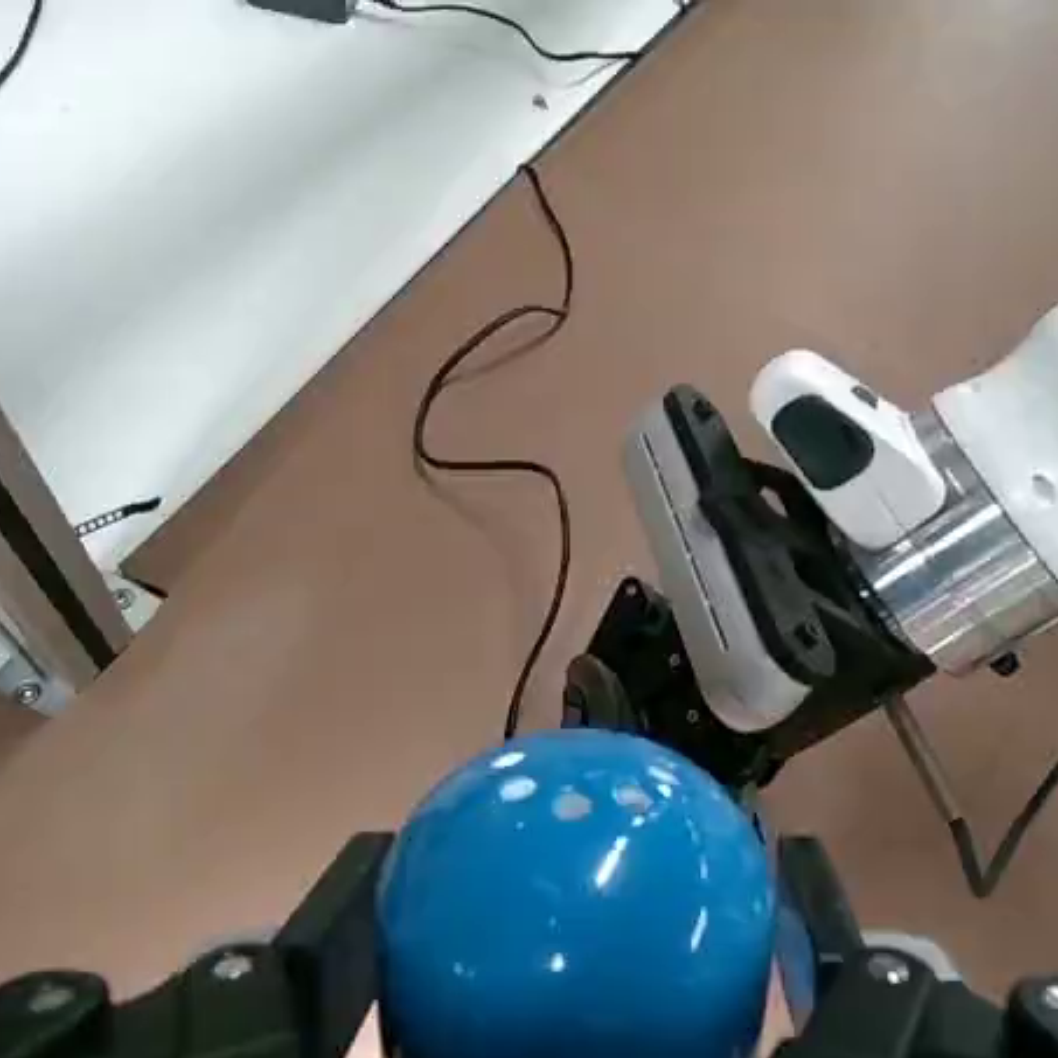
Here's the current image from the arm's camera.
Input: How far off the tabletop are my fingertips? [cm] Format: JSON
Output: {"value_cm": 27.7}
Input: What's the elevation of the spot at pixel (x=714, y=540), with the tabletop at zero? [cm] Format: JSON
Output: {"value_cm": 22.4}
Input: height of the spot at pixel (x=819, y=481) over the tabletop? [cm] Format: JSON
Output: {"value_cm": 22.6}
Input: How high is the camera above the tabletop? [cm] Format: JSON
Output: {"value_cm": 43.5}
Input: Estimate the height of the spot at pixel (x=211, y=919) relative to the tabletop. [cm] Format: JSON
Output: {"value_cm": 0.0}
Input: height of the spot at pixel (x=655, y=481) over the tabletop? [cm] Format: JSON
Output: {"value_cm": 21.1}
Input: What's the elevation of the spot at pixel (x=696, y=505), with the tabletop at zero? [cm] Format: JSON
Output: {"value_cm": 22.2}
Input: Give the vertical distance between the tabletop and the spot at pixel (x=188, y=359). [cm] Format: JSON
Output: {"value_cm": 0.0}
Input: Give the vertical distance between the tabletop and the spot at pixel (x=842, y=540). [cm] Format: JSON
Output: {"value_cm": 20.9}
